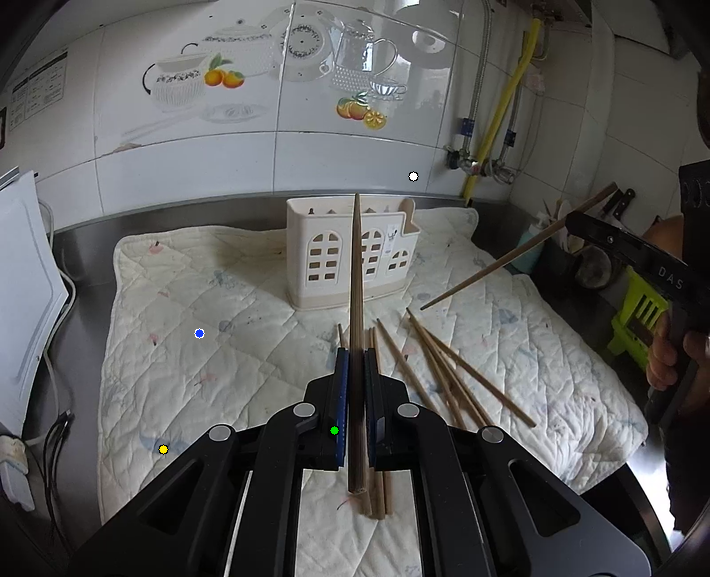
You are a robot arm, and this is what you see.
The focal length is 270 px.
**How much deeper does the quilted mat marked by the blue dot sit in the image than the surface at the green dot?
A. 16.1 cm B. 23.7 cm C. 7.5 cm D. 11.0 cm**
B

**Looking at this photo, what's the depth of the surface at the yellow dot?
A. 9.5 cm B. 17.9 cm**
B

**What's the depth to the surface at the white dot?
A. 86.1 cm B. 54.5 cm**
B

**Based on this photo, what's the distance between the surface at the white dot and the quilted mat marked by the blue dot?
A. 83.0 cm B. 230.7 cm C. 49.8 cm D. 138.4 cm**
C

